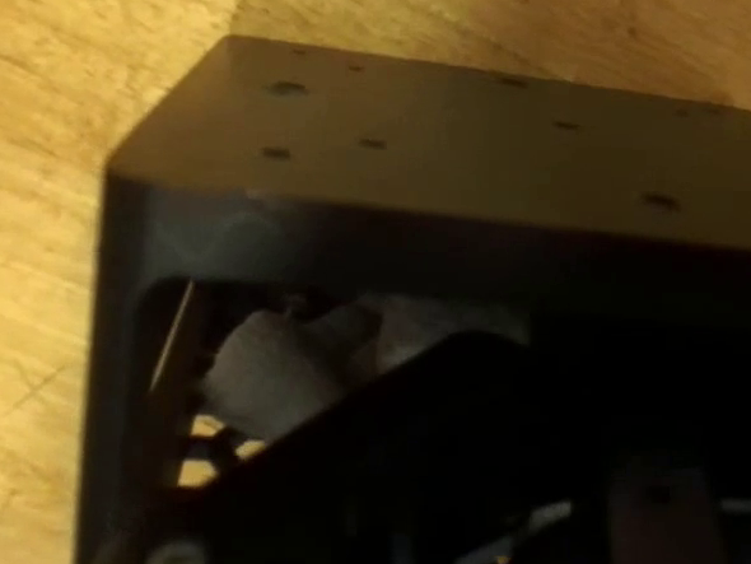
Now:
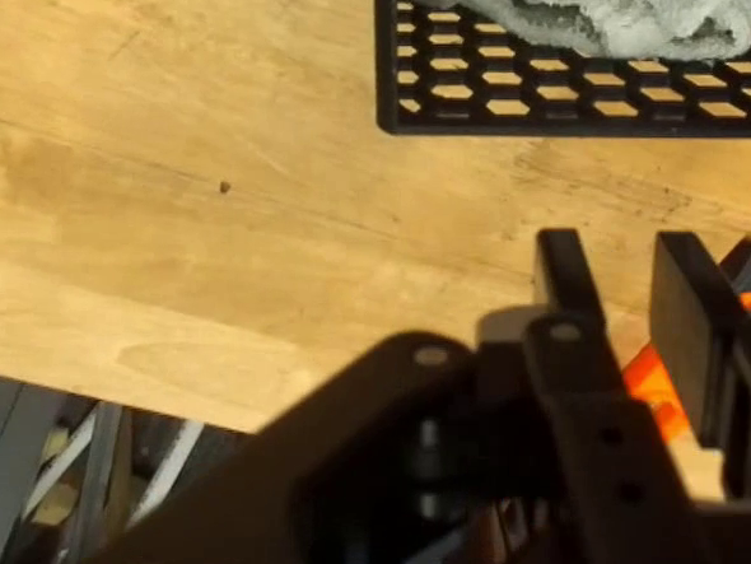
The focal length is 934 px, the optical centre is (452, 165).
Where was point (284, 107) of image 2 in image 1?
[12, 542]
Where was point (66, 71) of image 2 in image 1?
out of view
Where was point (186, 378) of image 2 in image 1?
out of view
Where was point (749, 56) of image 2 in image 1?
moved
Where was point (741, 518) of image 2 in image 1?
on the gripper
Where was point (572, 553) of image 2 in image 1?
on the gripper
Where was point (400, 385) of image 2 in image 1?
on the gripper
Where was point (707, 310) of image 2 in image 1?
on the gripper
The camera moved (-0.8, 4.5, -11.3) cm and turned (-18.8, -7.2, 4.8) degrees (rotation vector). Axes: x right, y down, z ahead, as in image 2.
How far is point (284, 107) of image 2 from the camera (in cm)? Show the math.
In image 1: (12, 542)
Lens distortion: small
Corrected for the turn = (12, 542) rotated by (18.8, 7.2, -4.8) degrees = (192, 234)
Parallax in y = 234 - 107 = 127 px
Pixels from centre = 234 - 165 = 69 px
Depth = (focal length * move down - pixels from centre * move ahead) / parallax = (934 * 4.5 - 69 * (-11.3)) / 127 = (4203 - (-779.7)) / 127 = 4982.7 / 127 = 39.2 cm
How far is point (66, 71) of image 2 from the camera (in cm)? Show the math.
In image 1: out of view, so can't triangulate
Depth ≈ 38.0 cm
